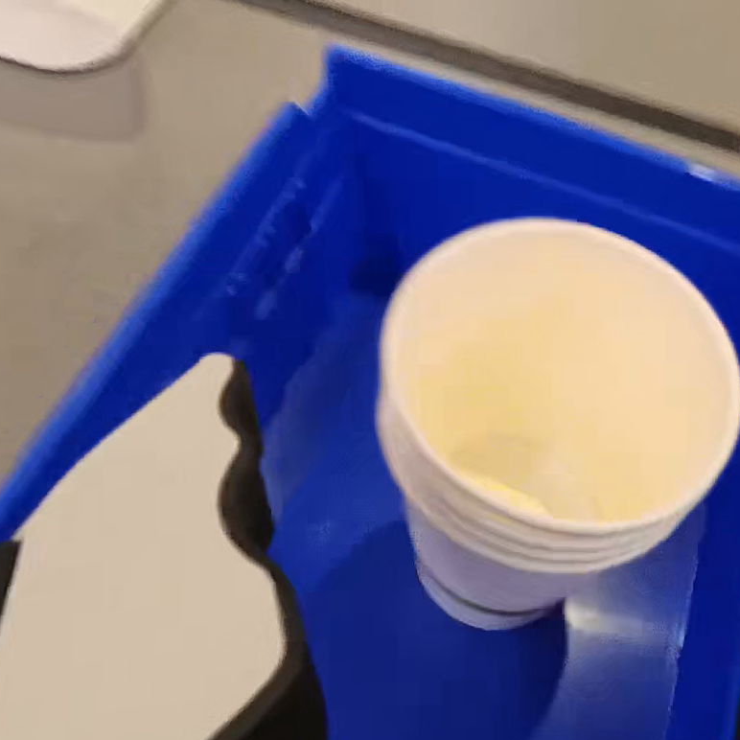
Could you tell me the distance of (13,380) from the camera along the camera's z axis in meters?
0.347

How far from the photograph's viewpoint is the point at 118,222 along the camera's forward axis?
0.390 m

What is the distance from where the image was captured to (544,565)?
180 millimetres

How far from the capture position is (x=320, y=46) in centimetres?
46.0

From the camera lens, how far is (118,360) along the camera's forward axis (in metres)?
0.230

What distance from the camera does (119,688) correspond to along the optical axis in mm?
75

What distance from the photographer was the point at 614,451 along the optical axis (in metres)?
0.199

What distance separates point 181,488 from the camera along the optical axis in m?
0.099
